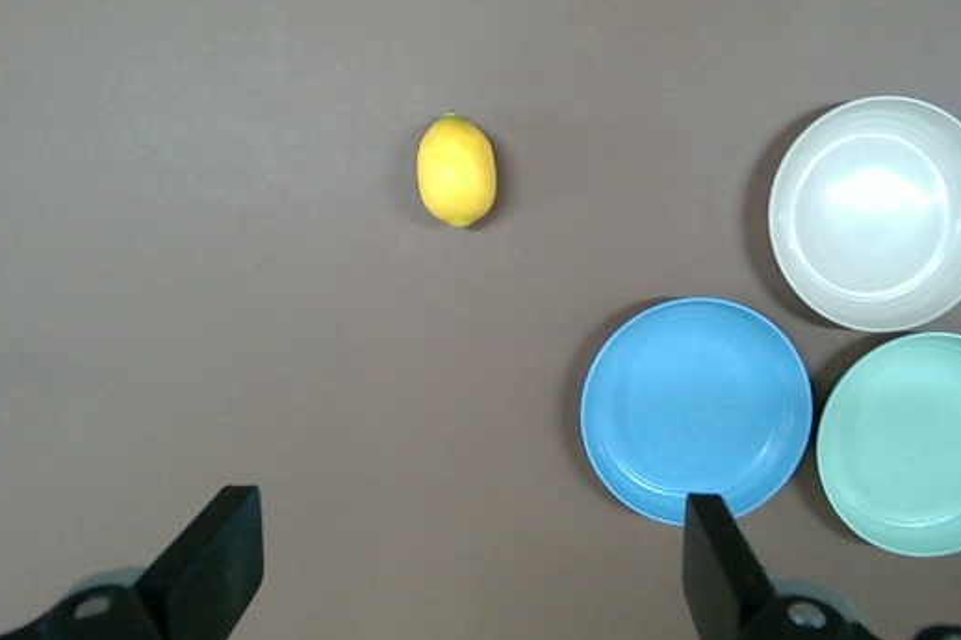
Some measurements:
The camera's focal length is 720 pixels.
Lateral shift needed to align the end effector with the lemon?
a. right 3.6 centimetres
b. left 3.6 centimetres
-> b. left 3.6 centimetres
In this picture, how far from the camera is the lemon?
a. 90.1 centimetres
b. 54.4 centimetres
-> b. 54.4 centimetres
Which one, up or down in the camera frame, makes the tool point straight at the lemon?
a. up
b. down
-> a. up
